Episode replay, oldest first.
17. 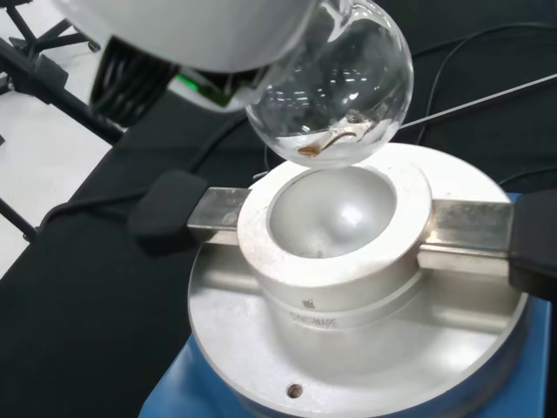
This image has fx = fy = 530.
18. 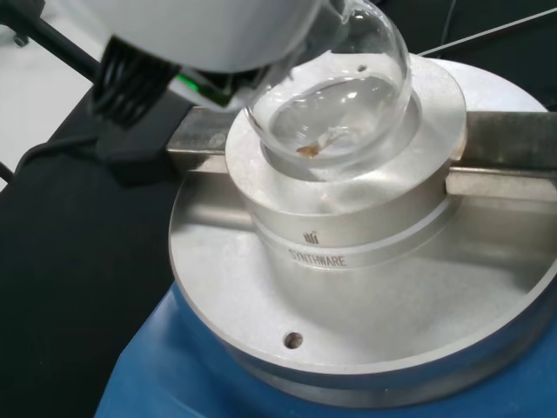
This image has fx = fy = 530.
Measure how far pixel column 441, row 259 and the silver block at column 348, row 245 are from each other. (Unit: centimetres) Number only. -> 2.7
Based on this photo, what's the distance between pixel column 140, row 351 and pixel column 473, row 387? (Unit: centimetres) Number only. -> 11.7
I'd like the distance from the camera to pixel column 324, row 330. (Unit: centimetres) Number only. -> 15.0
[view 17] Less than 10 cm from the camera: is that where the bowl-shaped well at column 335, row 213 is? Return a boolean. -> false
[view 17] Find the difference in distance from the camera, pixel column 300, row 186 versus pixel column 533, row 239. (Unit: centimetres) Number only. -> 4.7
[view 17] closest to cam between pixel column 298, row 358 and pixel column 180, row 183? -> pixel column 298, row 358
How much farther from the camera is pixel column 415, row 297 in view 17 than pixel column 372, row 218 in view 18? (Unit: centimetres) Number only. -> 4.8
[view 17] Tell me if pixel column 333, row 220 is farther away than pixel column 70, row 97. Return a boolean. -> false
